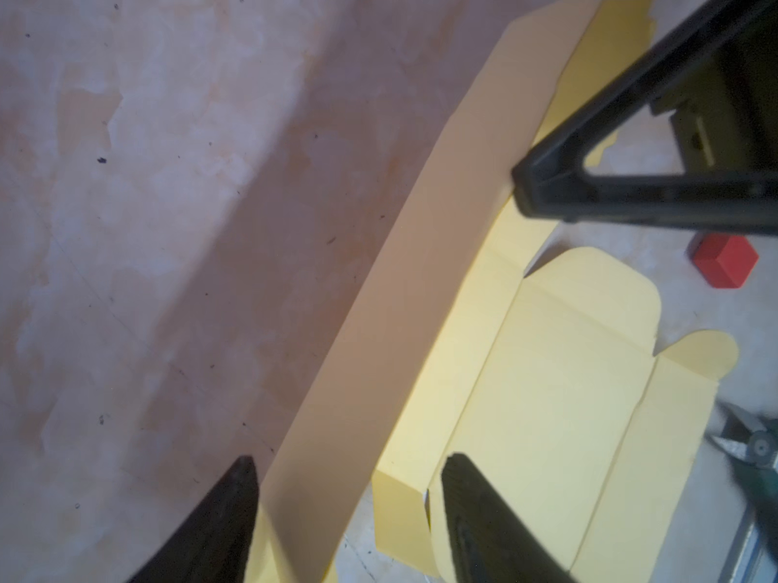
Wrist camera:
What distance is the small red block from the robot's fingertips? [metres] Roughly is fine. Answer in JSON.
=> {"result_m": 0.31}
